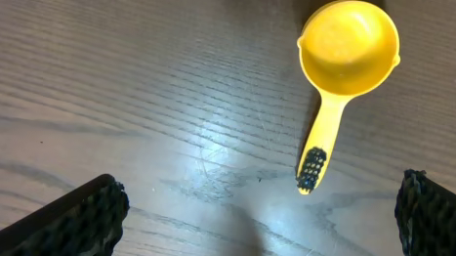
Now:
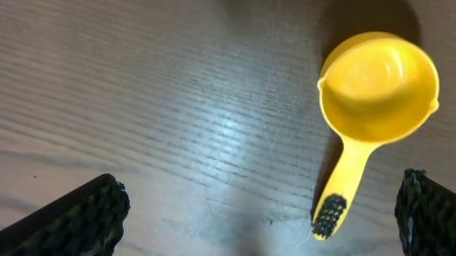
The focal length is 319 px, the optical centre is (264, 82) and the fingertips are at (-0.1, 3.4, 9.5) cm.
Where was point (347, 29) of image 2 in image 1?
[322, 0]
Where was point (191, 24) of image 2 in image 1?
out of view
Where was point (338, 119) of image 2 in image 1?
[316, 75]
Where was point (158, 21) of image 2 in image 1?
out of view
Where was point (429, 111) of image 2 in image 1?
[392, 65]
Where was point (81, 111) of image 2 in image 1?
[87, 79]
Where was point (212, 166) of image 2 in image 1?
[206, 128]
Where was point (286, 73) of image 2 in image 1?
[271, 40]
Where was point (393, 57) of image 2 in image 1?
[360, 19]
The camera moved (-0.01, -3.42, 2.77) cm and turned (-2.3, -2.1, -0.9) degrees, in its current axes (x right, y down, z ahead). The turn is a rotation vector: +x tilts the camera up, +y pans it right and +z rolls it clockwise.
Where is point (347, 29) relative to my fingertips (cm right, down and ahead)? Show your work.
Match in image 1: (322, 0)
Lens distortion: small
With the camera's turn undone = (322, 0) rotated by (2.3, 2.1, 0.9) degrees = (336, -13)
Parallax in y = -13 - 29 = -42 px
Pixels from centre = -13 - 82 = -95 px
Depth = (focal length · move down - pixels from centre · move ahead) / parallax = (319 · (-3.42) - (-95) · 2.77) / (-42) = (-1090.98 - (-263.15)) / (-42) = -827.83 / (-42) = 19.7 cm
Right of the camera = (x - centre x) · depth / focal length = (347 - 264) · 19.7 / 319 = 5.1 cm
Down from the camera = (y - centre y) · depth / focal length = (29 - 82) · 19.7 / 319 = -3.3 cm
From the fingertips = (right, down, depth) - fingertips = (5.1, -3.3, 19.7) - (-0.1, 3.4, 9.5) = (5.2, -6.7, 10.2) cm
Between the fingers? no
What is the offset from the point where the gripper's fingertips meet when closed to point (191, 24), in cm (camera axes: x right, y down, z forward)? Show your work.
Match in image 1: out of view, so can't triangulate
Estimated depth ≈ 19.9 cm
Right of the camera = (x - centre x) · depth / focal length = (191 - 264) · 19.9 / 319 = -4.6 cm
Down from the camera = (y - centre y) · depth / focal length = (24 - 82) · 19.9 / 319 = -3.6 cm
From the fingertips = (right, down, depth) - fingertips = (-4.6, -3.6, 19.9) - (-0.1, 3.4, 9.5) = (-4.5, -7.0, 10.4) cm
Between the fingers? no
